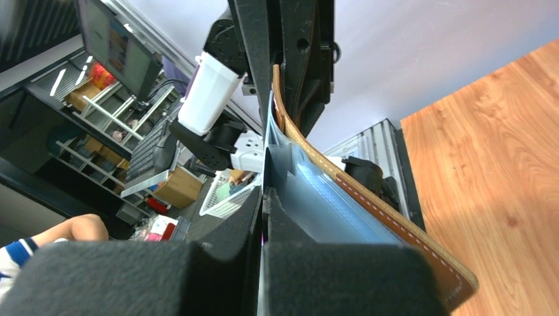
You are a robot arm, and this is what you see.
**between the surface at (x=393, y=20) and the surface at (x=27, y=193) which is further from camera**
surface at (x=27, y=193)

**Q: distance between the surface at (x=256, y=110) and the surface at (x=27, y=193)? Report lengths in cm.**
388.3

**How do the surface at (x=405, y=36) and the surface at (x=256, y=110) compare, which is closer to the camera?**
surface at (x=405, y=36)

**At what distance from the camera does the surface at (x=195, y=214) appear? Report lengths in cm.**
391.1

